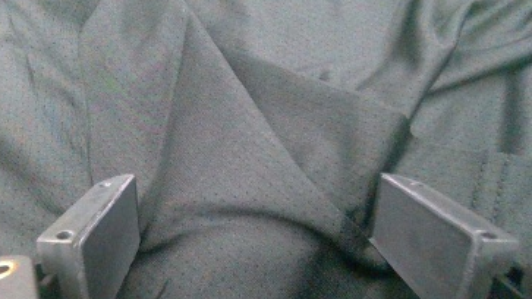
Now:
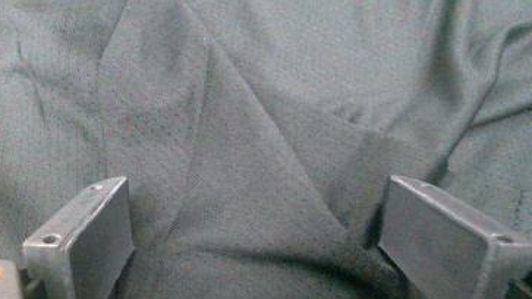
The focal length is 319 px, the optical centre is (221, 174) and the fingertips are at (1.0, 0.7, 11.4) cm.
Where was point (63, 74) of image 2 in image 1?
[49, 42]
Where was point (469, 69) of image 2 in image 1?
[432, 38]
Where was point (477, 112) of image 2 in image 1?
[435, 80]
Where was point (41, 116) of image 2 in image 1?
[31, 82]
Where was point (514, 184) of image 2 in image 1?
[473, 146]
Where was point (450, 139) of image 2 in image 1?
[412, 104]
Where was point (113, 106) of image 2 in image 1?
[95, 72]
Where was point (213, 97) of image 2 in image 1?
[188, 63]
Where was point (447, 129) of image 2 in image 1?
[409, 96]
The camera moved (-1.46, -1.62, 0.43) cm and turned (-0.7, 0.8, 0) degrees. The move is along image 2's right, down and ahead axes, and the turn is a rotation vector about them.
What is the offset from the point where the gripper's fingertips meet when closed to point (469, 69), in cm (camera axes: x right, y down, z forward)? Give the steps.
In image 1: (432, 38)
Lens distortion: small
Without the rotation = (432, 38) rotated by (0.7, -0.8, 0) degrees = (427, 35)
Parallax in x = 427 − 469 = -42 px
Pixels from centre = 427 − 221 = 206 px
Depth = (focal length × move right − pixels from centre × move ahead) ÷ parallax = (319 × (-1.46) − 206 × 0.43) ÷ (-42) = (-465.74 − 88.58) ÷ (-42) = -554.32 ÷ (-42) = 13.2 cm
Right of the camera = (x − centre x) × depth ÷ focal length = (469 − 221) × 13.2 ÷ 319 = 10.3 cm
Down from the camera = (y − centre y) × depth ÷ focal length = (69 − 174) × 13.2 ÷ 319 = -4.3 cm
From the fingertips = (right, down, depth) − fingertips = (10.3, -4.3, 13.2) − (1.0, 0.7, 11.4) = (9.3, -5.0, 1.8) cm
Between the fingers? no
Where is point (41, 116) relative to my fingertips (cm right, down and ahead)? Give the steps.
In image 1: (31, 82)
Lens distortion: small
Without the rotation = (31, 82) rotated by (0.7, -0.8, 0) degrees = (24, 77)
Parallax in y = 77 − 116 = -39 px
Pixels from centre = 77 − 174 = -97 px
Depth = (focal length × move down − pixels from centre × move ahead) ÷ parallax = (319 × (-1.62) − (-97) × 0.43) ÷ (-39) = (-516.78 − (-41.71)) ÷ (-39) = -475.07 ÷ (-39) = 12.2 cm
Right of the camera = (x − centre x) × depth ÷ focal length = (41 − 221) × 12.2 ÷ 319 = -6.9 cm
Down from the camera = (y − centre y) × depth ÷ focal length = (116 − 174) × 12.2 ÷ 319 = -2.2 cm
From the fingertips = (right, down, depth) − fingertips = (-6.9, -2.2, 12.2) − (1.0, 0.7, 11.4) = (-7.9, -2.9, 0.8) cm
Between the fingers? no
